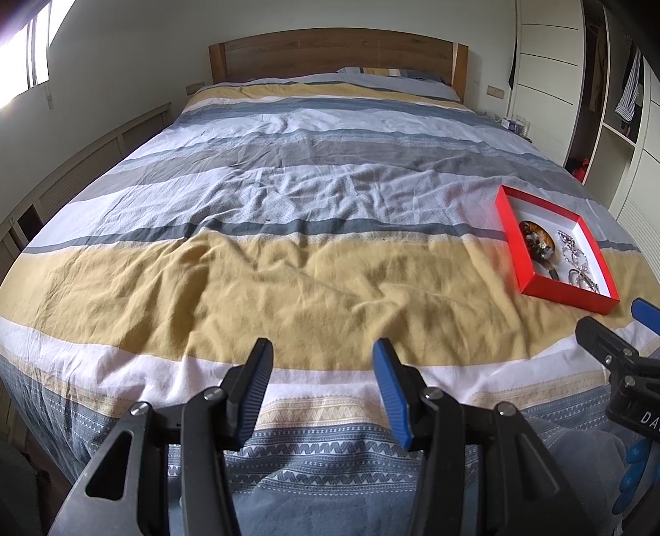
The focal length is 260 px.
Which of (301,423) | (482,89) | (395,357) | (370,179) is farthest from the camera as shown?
(482,89)

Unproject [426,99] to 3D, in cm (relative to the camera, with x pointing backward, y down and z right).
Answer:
(-117.9, -96.0, 55.5)

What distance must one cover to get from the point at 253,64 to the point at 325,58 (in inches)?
20.02

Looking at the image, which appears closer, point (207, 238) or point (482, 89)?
point (207, 238)

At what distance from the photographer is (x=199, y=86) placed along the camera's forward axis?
147.2cm

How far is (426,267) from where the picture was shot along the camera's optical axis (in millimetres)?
270

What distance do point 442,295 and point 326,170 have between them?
0.992 feet

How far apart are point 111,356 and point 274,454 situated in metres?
0.192

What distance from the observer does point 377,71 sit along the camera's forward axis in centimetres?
136.0

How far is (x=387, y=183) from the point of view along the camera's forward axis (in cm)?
40.9

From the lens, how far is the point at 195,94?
1192 millimetres

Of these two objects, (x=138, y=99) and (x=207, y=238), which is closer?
(x=207, y=238)

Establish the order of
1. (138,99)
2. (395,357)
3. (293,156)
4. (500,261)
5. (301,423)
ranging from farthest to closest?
(138,99) > (293,156) > (500,261) > (301,423) > (395,357)

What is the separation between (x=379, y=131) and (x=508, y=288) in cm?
55.4

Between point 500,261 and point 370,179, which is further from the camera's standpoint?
point 370,179

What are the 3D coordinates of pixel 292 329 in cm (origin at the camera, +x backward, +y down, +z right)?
(-21.0, 5.1, -3.1)

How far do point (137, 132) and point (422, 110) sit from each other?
1.791 m

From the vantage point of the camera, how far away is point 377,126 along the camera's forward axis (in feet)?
2.230

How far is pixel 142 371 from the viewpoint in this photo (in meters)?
0.179

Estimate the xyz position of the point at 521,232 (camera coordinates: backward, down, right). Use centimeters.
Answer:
(-27.3, -4.8, 25.2)

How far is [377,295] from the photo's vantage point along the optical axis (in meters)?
0.240

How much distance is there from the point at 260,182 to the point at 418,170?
29.0cm

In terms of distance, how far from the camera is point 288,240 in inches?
11.95
